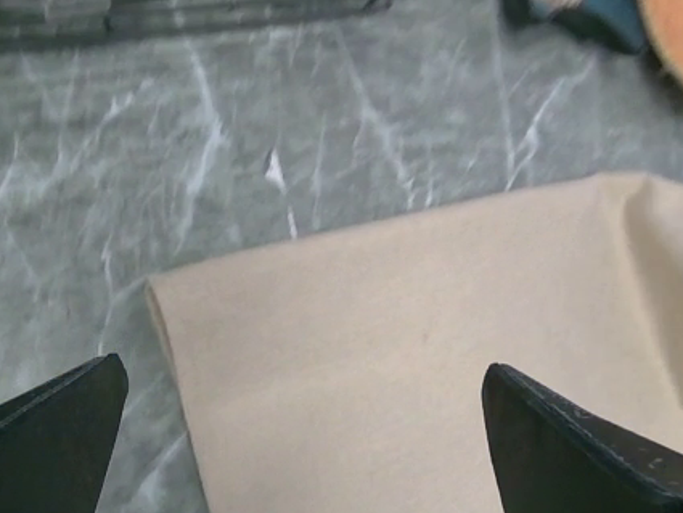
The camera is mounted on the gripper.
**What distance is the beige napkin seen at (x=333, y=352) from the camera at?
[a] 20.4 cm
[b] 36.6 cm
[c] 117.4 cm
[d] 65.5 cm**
b

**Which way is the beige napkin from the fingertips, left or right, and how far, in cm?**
right by 0.9 cm

